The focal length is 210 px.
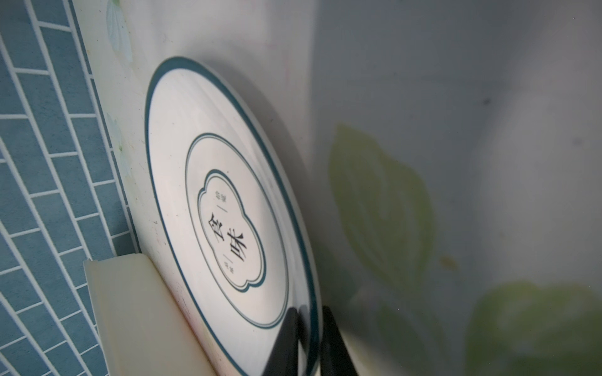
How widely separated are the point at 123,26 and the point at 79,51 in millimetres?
296

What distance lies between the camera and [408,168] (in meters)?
0.057

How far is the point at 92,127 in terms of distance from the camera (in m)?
0.404

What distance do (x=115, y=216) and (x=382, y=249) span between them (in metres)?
0.617

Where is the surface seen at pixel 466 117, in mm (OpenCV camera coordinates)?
(35, -16, 46)

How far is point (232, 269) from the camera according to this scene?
0.148 meters

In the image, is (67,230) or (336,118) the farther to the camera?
(67,230)

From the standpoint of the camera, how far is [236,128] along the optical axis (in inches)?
3.76

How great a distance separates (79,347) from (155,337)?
1.446 feet

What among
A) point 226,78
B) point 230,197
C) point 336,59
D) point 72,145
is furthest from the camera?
point 72,145

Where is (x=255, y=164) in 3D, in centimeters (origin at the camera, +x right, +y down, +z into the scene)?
(-2.2, -1.3, 9.3)

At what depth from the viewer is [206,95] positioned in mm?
103

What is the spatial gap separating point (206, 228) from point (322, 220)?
4.59 inches

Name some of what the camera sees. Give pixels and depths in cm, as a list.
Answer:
- thin-ringed plate [228,211]: 12.9 cm

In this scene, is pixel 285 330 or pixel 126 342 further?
pixel 126 342

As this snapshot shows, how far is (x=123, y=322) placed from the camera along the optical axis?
30.7 centimetres

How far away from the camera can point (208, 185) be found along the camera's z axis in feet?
0.452

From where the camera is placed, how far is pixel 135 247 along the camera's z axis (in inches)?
21.09
